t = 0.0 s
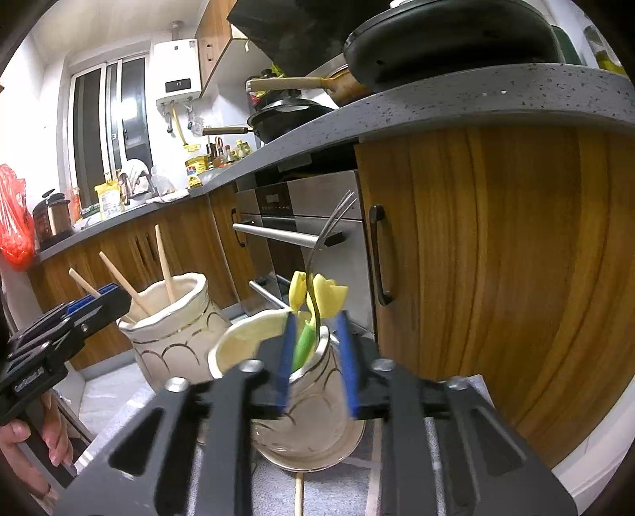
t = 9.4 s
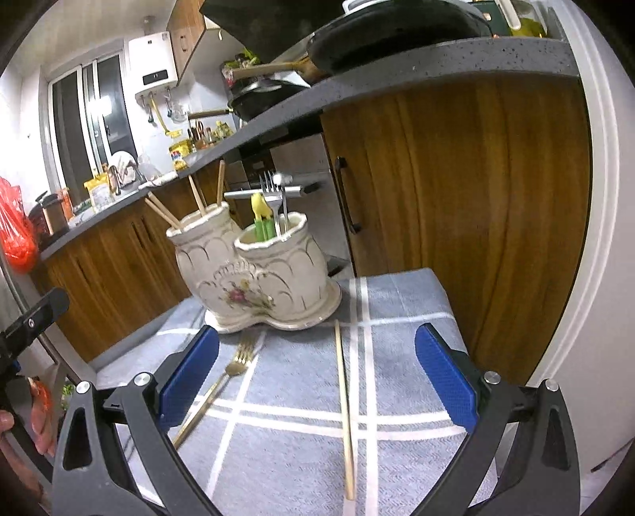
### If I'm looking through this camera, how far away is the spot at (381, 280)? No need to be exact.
315 millimetres.

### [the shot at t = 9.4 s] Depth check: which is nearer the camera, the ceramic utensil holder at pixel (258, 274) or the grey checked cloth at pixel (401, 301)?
The ceramic utensil holder.

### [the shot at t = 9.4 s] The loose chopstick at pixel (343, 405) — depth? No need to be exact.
179 millimetres.

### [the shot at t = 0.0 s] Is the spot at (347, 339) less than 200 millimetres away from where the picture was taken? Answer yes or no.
Yes.

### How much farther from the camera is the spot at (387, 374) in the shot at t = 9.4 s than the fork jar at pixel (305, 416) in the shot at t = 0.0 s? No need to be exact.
76 millimetres.

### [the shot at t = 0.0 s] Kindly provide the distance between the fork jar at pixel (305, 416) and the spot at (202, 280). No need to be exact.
121 millimetres.

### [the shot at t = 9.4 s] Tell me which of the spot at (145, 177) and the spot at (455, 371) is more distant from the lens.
The spot at (145, 177).

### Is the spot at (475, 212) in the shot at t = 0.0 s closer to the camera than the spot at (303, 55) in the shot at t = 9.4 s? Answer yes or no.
Yes.

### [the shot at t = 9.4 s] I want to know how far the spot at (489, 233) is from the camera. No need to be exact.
269 millimetres.

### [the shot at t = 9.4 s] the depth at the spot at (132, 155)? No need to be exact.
1341 millimetres.

